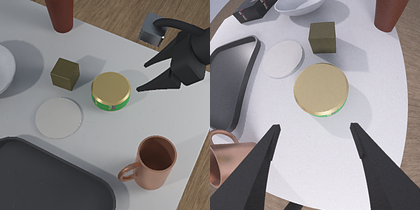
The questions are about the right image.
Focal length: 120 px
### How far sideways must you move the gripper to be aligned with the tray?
Left: 250 mm.

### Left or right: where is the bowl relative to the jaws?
Left.

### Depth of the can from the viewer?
Around 166 mm.

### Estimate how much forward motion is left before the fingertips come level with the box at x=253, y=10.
Around 309 mm.

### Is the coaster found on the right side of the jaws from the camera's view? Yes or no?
No.

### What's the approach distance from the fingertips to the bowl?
Around 323 mm.

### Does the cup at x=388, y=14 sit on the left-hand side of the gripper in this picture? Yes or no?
No.

